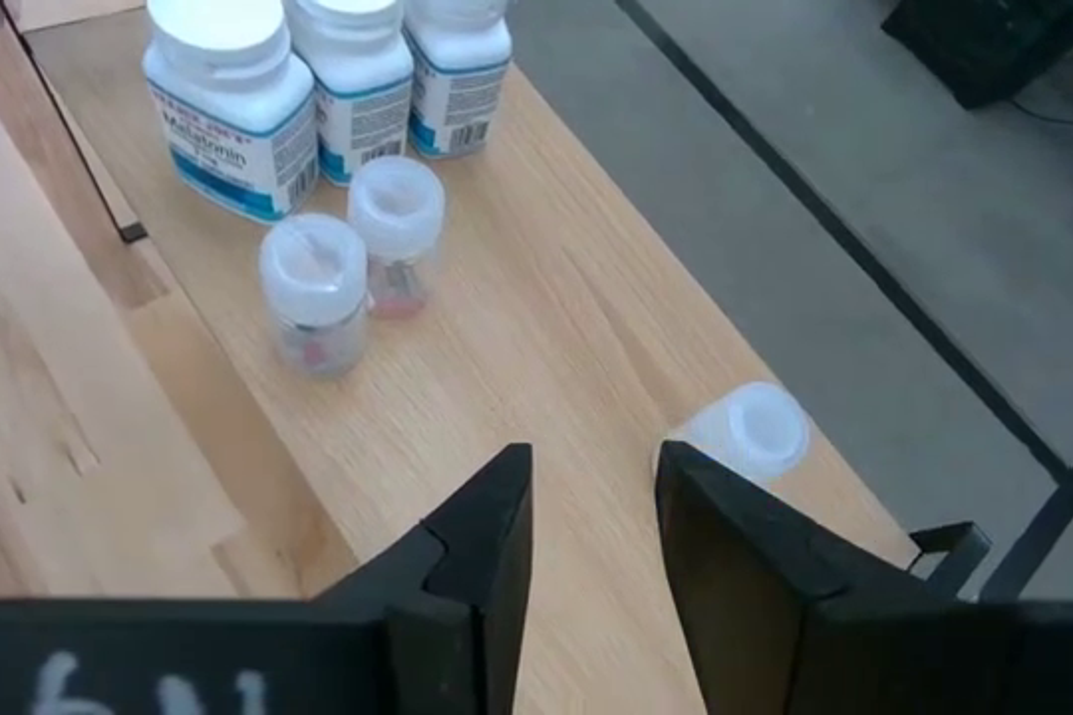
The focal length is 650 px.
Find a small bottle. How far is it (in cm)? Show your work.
Location: (314, 247)
Edge pixels: (265, 295), (366, 295)
Size in pixels = 366 − 265 = 101 px
Real size ≈ 3.1 cm
Depth = focal length × real size ÷ size in pixels = 650 × 3.1 ÷ 101 = 20.0 cm
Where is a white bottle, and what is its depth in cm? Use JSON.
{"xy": [452, 38], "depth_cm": 24.8}
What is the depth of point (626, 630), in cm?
23.4
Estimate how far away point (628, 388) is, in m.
0.276
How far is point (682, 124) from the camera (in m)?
1.860
